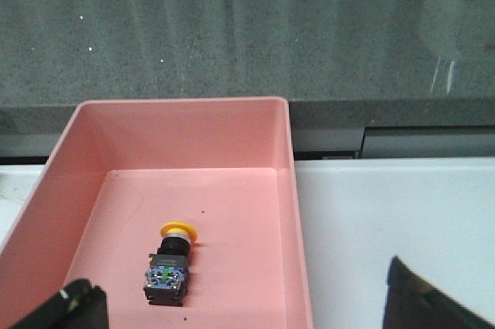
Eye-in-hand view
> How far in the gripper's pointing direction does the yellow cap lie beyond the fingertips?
Around 30.3 cm.
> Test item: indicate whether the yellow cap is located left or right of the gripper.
Left.
